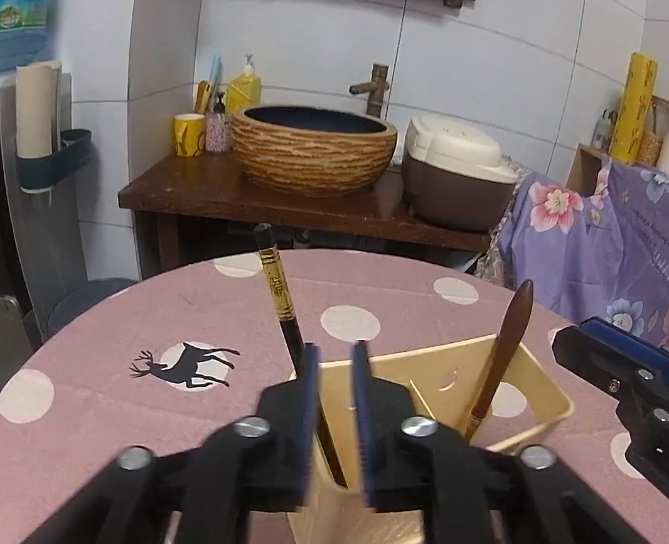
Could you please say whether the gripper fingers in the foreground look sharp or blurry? They look blurry
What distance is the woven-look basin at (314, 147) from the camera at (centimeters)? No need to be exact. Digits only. 70
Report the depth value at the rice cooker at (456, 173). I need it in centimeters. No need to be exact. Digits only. 66
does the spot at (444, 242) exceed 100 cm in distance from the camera no
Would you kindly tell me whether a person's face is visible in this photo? No, there isn't one
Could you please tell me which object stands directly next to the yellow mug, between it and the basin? A pink patterned pump bottle
